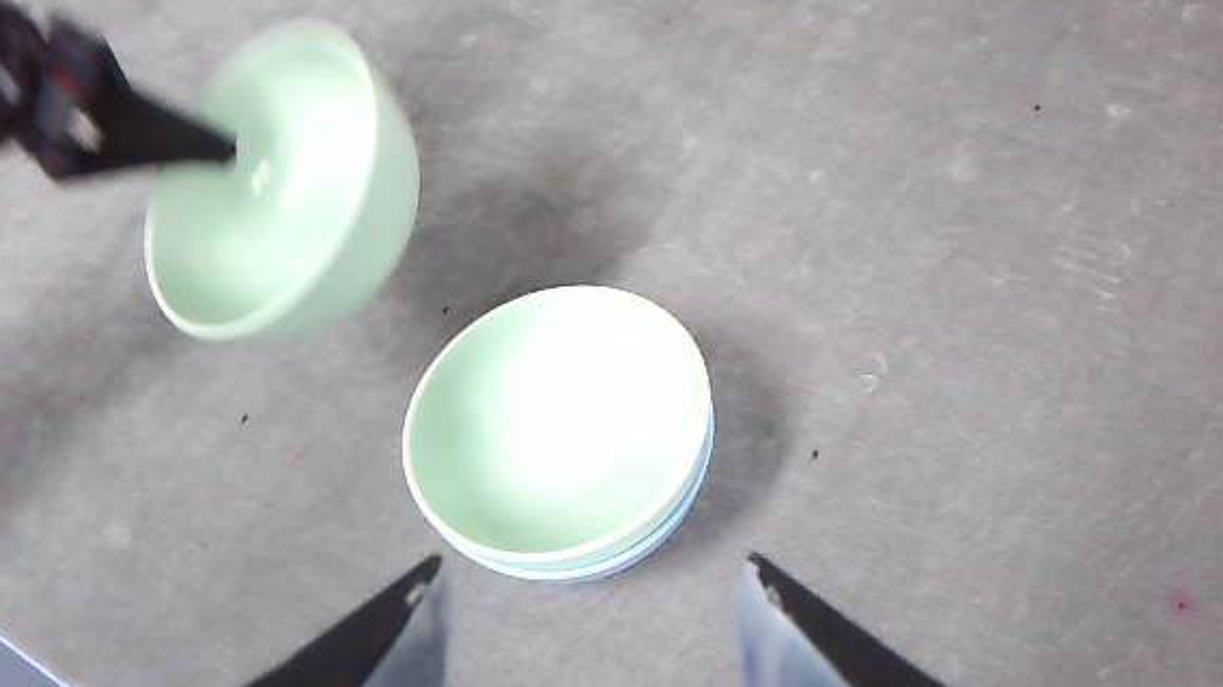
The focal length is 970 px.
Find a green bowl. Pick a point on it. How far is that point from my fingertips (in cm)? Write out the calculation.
Where the fingertips would meet: pixel (595, 580), depth ≈ 13.4 cm
Green bowl: pixel (563, 416), depth ≈ 47.3 cm
Ahead = object depth − fingertip depth = 47.3 − 13.4 = 33.9 cm
Right of the fingertips ≈ -1.6 cm
Down from the fingertips ≈ -1.4 cm
Distance = √(ahead² + right² + down²) = √(33.9² + (-1.6)² + (-1.4)²) = 34.0 cm
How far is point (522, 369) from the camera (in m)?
0.470
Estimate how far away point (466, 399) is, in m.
0.460
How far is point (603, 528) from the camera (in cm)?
43.3
